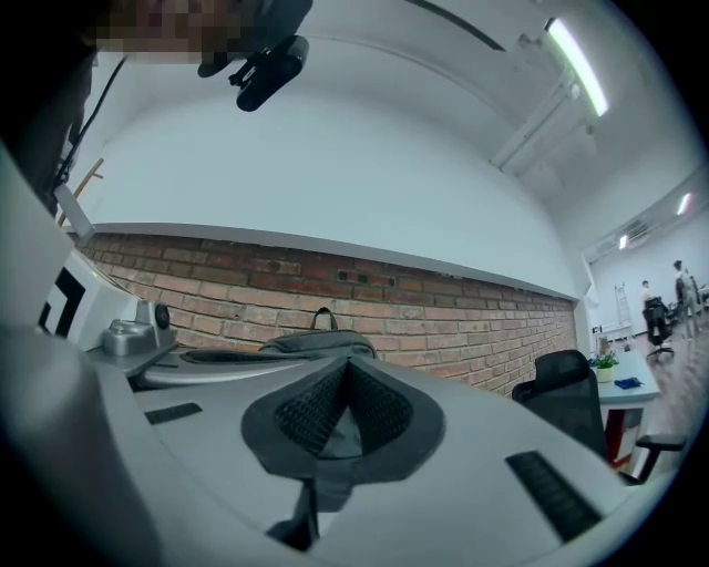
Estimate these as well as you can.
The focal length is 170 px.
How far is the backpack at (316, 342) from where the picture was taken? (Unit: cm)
36.5 centimetres
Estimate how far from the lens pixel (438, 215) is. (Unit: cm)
63.7 centimetres
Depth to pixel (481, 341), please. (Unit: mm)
658 millimetres
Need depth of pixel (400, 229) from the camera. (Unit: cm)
55.5 centimetres
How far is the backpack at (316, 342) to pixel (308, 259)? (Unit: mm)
324 millimetres
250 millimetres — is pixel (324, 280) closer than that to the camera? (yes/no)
no
